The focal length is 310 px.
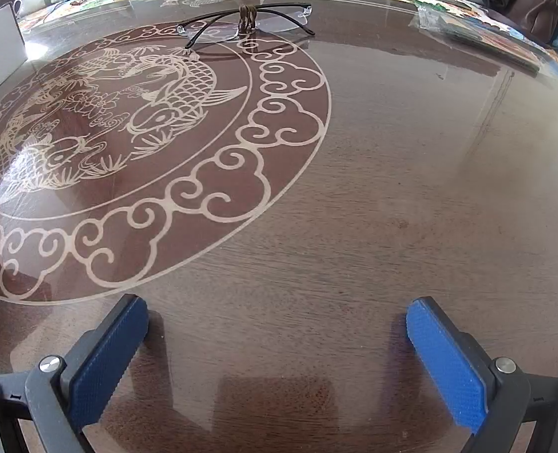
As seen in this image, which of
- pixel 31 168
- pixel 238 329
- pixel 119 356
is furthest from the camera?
pixel 31 168

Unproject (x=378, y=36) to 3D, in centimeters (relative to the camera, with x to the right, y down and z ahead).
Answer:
(10.6, -19.8, 26.5)

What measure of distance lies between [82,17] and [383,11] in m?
0.505

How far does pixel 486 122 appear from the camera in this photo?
0.189m

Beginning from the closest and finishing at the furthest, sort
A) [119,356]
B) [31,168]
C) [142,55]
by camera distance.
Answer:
[119,356], [31,168], [142,55]

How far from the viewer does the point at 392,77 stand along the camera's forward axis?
0.214 meters

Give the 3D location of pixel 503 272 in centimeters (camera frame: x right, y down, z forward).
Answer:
(11.2, 2.5, 12.3)

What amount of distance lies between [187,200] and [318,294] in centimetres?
7.6

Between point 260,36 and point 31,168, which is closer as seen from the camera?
point 31,168

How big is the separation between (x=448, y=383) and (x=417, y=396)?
29 mm

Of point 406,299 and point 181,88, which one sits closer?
point 406,299

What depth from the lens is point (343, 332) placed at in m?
0.111

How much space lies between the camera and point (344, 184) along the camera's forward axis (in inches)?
5.94

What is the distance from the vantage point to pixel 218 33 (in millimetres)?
257

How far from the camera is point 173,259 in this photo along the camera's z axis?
12.7 centimetres

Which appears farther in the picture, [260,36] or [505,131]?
[260,36]

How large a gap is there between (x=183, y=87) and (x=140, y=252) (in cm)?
13.5

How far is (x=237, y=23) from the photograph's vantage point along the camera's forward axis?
10.92 inches

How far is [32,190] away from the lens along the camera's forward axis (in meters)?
0.148

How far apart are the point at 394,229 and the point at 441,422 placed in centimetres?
9.0

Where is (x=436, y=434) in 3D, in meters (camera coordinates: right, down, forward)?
(0.060, 0.081, 0.086)

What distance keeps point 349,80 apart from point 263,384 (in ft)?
0.673

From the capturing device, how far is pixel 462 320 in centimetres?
11.1
